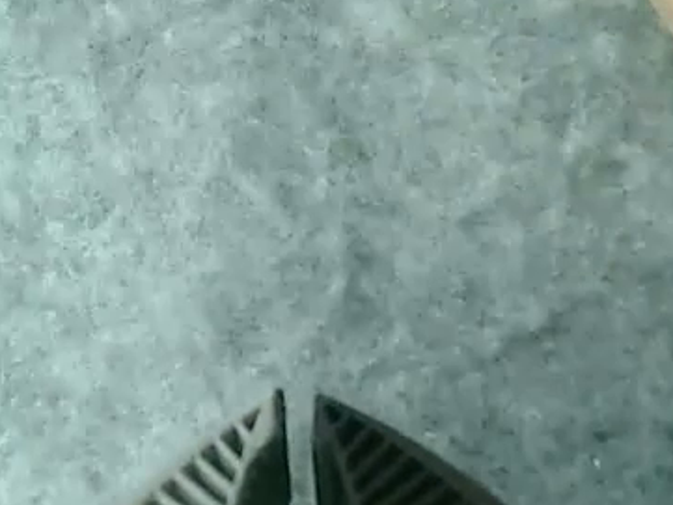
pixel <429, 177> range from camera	15.3 centimetres.
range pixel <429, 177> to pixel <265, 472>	6.6 centimetres.
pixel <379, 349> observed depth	14.9 centimetres.
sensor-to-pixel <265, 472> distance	10.9 centimetres.
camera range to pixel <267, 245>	15.6 centimetres.
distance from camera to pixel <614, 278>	14.4 centimetres.
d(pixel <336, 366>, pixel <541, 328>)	3.6 centimetres.
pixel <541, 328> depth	14.5 centimetres.
